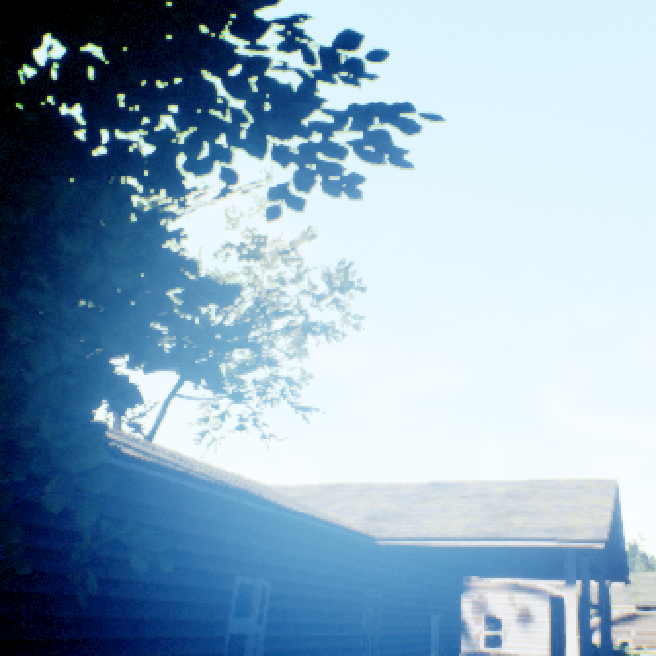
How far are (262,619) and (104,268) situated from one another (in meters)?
10.3

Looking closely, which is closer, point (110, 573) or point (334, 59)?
point (334, 59)

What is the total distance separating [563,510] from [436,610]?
25.6ft

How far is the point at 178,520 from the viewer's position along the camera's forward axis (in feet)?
29.9

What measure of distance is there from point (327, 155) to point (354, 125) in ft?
1.83

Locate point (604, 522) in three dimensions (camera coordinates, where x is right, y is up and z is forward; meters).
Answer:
(5.19, -3.68, 10.72)

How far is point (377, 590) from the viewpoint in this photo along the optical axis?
1453cm

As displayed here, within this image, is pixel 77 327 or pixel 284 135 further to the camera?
pixel 284 135

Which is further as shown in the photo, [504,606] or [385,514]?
[504,606]

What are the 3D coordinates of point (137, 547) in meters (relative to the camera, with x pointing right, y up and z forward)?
(-0.60, -0.73, 2.11)

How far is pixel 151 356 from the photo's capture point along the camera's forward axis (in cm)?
149

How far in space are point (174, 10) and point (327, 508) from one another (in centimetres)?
1423

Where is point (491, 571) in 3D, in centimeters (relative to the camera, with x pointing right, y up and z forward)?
(495, -741, 1771)

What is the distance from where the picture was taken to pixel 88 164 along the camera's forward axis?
2.66 metres

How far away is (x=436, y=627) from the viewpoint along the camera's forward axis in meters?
18.1

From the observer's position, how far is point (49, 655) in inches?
282

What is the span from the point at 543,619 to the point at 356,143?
28880 mm

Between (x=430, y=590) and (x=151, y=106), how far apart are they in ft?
58.6

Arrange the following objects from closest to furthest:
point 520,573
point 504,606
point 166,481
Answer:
point 166,481 → point 520,573 → point 504,606

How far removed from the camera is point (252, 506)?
8.59 metres

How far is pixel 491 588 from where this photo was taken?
90.2 ft

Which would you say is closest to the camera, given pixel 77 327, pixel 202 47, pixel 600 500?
pixel 77 327

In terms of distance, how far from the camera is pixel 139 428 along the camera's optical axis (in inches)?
1291
